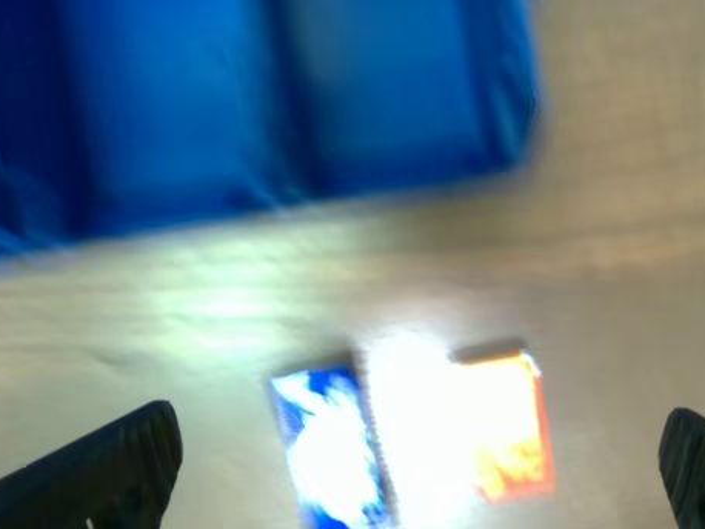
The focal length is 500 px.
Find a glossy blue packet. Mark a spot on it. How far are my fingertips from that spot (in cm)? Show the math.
Where the fingertips would meet: at (410, 438), depth ≈ 9.6 cm
Glossy blue packet: at (331, 446), depth ≈ 25.1 cm
Forward = object depth − fingertip depth = 25.1 − 9.6 = 15.5 cm
Right of the fingertips ≈ -3.9 cm
Down from the fingertips ≈ 6.2 cm
Straight-line distance = √(forward² + right² + down²) = √(15.5² + (-3.9)² + 6.2²) = 17.1 cm
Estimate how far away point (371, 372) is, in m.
0.26
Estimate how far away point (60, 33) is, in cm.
22.5
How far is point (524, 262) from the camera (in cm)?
26.3
